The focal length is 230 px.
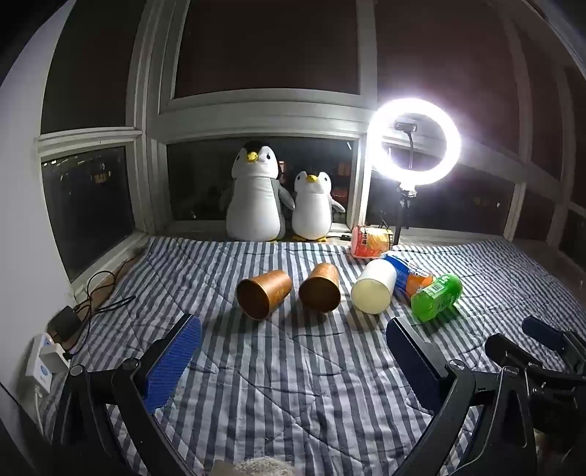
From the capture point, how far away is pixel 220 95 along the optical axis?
0.526m

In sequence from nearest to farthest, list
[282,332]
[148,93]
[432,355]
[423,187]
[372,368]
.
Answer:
[432,355] → [372,368] → [282,332] → [148,93] → [423,187]

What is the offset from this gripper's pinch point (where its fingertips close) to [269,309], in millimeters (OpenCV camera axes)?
(-38, 58, 210)

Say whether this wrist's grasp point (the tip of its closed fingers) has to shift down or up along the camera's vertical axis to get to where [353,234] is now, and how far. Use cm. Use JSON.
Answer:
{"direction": "up", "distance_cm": 7.2}

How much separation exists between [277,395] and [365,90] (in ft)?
2.476

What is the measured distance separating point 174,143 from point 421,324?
2.807 feet

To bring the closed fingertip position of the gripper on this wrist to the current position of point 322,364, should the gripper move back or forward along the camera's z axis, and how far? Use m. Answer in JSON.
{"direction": "forward", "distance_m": 0.155}

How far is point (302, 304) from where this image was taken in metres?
0.405

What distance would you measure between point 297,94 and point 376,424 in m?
0.738

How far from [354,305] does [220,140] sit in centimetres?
62.0

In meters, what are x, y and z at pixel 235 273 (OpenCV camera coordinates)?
(-0.130, 0.054, 0.488)

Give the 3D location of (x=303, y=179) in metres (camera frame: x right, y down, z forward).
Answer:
(0.026, -0.196, 0.607)

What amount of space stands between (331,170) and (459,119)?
55.0 centimetres

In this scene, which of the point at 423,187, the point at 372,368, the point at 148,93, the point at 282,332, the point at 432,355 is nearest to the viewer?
the point at 432,355

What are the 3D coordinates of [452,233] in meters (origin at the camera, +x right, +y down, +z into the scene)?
(0.658, -0.065, 0.762)

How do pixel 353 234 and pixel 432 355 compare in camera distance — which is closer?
pixel 432 355

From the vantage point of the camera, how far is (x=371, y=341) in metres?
0.322

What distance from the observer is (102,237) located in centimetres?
48.9

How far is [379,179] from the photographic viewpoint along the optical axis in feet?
2.214

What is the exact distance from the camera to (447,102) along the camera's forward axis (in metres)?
0.530

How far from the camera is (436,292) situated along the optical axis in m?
0.343

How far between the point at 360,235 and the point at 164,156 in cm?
68.0

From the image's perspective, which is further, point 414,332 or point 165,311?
point 165,311

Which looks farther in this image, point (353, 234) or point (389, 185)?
point (389, 185)

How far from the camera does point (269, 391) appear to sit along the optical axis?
0.242 m

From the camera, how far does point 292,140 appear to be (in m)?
0.644

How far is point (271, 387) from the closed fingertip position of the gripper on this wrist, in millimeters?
186
